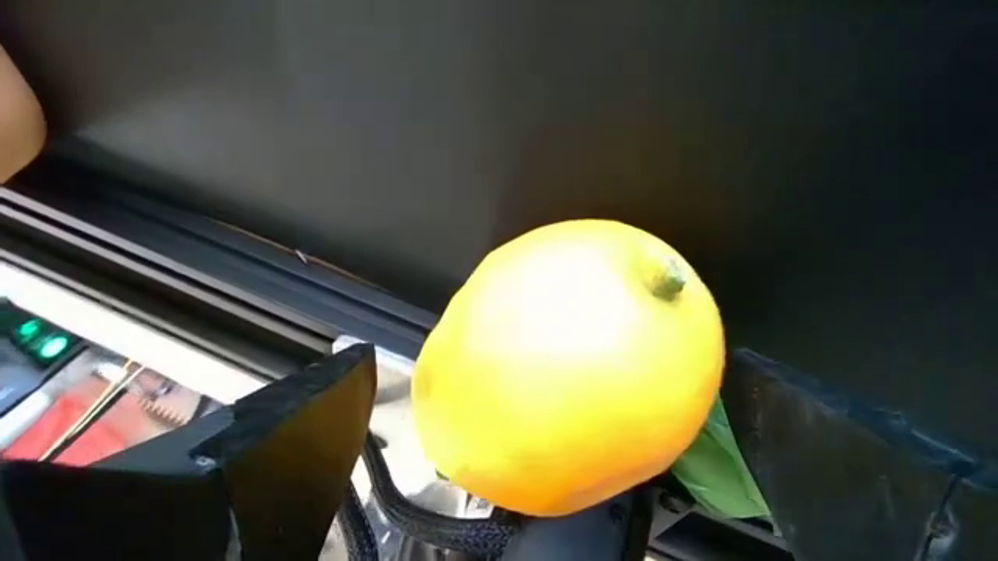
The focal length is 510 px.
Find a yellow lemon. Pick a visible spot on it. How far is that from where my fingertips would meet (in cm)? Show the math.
Where the fingertips would meet: at (550, 373), depth ≈ 11.0 cm
Yellow lemon: at (569, 382), depth ≈ 8.7 cm
Forward = object depth − fingertip depth = 8.7 − 11.0 = -2.3 cm
Right of the fingertips ≈ 0.1 cm
Down from the fingertips ≈ -0.2 cm
Total distance = √(forward² + right² + down²) = √((-2.3)² + 0.1² + (-0.2)²) = 2.3 cm
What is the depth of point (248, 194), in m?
0.16
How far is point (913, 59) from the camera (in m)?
0.07
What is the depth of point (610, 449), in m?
0.09
